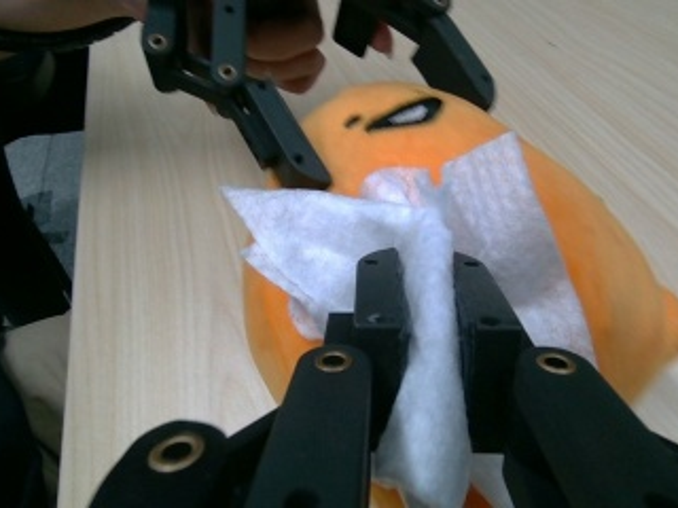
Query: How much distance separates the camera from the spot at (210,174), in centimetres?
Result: Estimated at 28.7 centimetres.
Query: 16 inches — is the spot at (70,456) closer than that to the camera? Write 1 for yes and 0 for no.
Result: 1
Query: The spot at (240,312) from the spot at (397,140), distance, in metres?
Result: They're about 0.117 metres apart.
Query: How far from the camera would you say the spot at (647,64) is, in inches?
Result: Roughly 12.0 inches from the viewpoint.
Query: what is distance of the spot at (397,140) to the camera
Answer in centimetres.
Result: Close to 14.2 centimetres.
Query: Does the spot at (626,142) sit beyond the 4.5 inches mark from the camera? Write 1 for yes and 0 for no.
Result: 1
